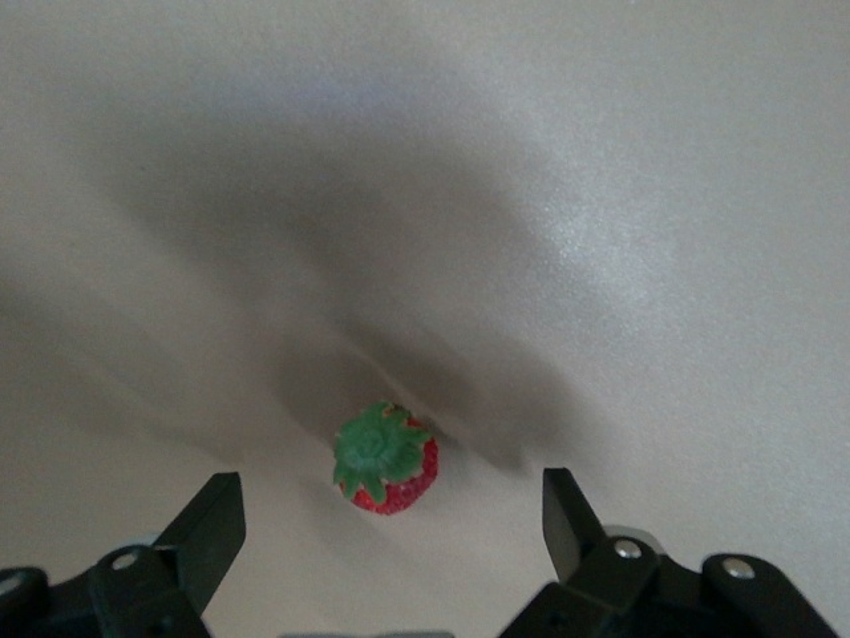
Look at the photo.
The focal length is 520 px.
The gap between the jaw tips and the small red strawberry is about 2.3 cm.
